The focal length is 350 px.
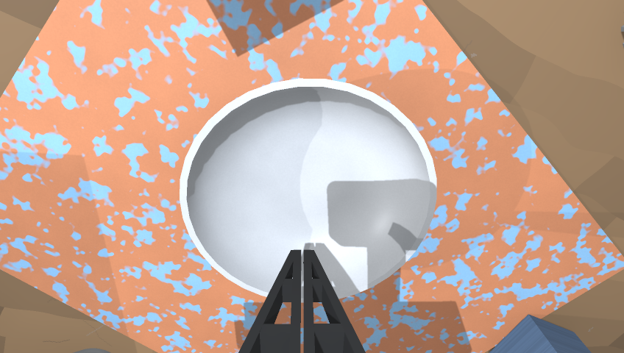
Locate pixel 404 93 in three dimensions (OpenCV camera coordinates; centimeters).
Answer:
(4.3, -3.9, 16.4)

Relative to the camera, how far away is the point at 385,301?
0.728ft

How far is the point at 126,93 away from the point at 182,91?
0.026 metres

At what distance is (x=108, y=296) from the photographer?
0.699 ft

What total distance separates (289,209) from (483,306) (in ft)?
0.476

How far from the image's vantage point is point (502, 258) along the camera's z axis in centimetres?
21.0

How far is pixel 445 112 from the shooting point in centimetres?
16.9

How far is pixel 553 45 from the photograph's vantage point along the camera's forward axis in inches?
6.23

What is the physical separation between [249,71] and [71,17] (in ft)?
0.249

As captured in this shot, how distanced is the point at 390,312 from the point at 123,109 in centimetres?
19.4

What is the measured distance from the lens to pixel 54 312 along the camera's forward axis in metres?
0.219

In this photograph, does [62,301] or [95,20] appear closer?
[95,20]

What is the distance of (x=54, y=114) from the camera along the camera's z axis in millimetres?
164

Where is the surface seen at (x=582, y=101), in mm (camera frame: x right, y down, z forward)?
(131, -37, 170)

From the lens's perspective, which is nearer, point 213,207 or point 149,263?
point 213,207

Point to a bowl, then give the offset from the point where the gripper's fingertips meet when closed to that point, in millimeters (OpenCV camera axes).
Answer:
[308, 185], offset (2, -30, 29)

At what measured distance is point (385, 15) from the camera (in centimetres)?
15.0

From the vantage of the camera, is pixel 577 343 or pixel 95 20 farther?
pixel 577 343
